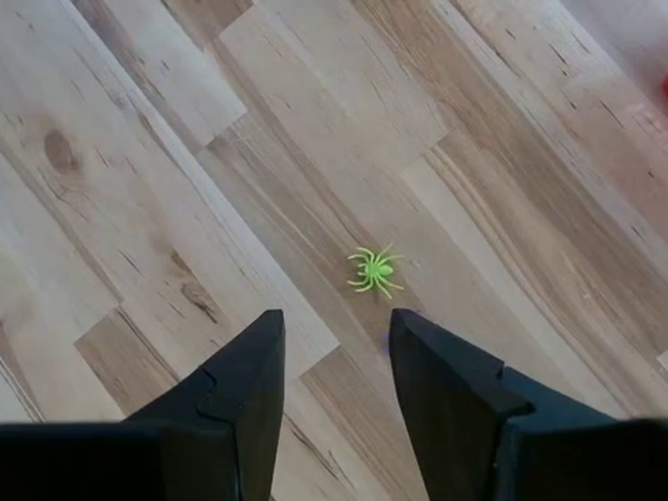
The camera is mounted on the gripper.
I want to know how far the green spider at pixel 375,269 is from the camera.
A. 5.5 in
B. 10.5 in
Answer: B
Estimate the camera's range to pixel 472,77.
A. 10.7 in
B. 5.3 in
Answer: A
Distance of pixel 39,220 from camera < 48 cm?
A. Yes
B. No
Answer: A
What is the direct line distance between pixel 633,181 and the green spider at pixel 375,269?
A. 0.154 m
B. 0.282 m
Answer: A
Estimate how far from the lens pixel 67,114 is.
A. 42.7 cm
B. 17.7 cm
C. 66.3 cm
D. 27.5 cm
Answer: D
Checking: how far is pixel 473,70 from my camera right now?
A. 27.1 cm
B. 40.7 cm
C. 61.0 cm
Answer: A
